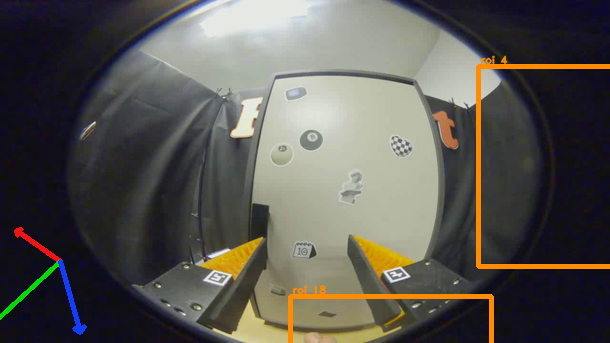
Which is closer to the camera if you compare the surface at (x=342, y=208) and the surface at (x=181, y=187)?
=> the surface at (x=342, y=208)
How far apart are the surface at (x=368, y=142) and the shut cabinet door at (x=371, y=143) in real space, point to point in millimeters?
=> approximately 6 millimetres
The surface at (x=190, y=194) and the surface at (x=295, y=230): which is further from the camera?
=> the surface at (x=190, y=194)
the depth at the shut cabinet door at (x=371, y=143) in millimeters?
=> approximately 229 millimetres
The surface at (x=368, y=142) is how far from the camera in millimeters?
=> approximately 230 millimetres
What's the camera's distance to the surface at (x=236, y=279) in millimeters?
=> approximately 69 millimetres
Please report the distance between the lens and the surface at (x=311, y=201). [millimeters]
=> approximately 229 millimetres
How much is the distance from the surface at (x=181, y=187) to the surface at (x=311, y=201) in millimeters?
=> approximately 892 millimetres
